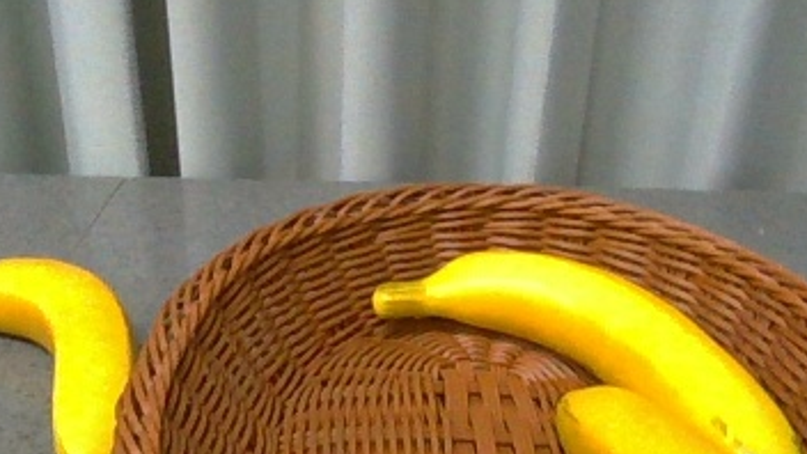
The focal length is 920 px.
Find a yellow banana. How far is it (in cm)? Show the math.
Pixel: (578, 308)
Edge pixels: (439, 269), (788, 421)
Apparent span = √((788 − 439)² + (421 − 269)²) = 381 px
Physical span ≈ 15.8 cm
Depth = focal length × physical span ÷ apparent span = 920 × 15.8 ÷ 381 = 38.2 cm
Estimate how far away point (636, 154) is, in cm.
65.6
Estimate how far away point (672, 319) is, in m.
0.36
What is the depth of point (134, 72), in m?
0.62
